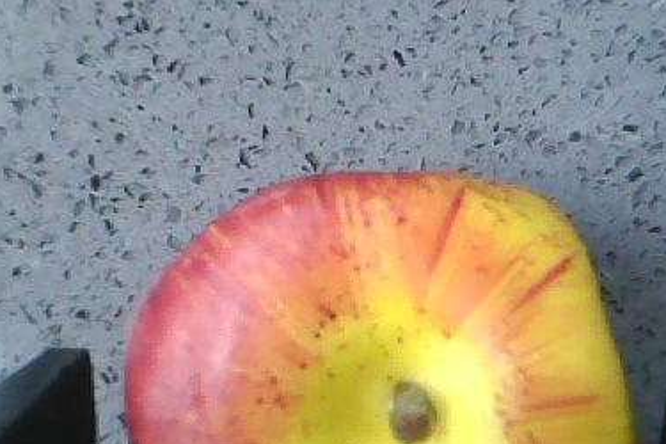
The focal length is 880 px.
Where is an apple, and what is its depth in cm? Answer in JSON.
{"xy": [380, 441], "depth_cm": 10.2}
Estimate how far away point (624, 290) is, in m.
0.166
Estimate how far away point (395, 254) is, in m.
0.103
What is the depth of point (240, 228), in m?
0.108
